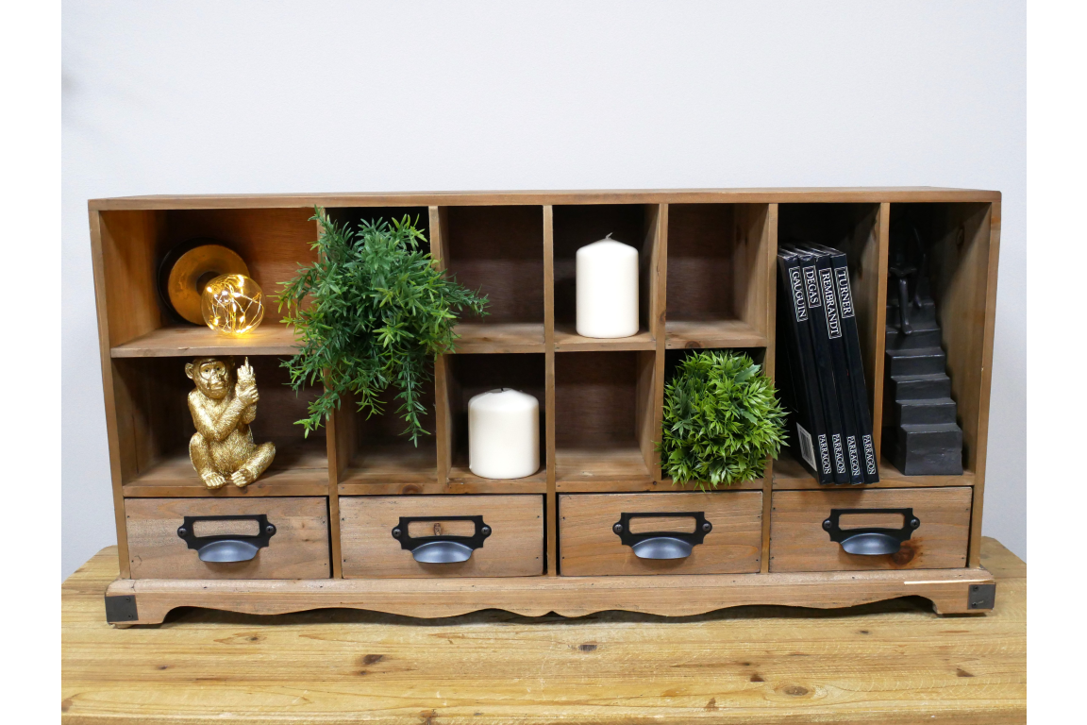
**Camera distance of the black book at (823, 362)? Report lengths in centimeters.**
around 103.7 cm

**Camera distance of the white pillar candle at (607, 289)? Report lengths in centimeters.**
around 106.1 cm

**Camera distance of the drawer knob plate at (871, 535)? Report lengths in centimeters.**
around 108.1 cm

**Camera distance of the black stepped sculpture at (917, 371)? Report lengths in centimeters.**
around 109.4 cm

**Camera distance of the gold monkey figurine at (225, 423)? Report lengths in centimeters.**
around 106.3 cm

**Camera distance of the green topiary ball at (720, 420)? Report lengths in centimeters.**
around 102.9 cm

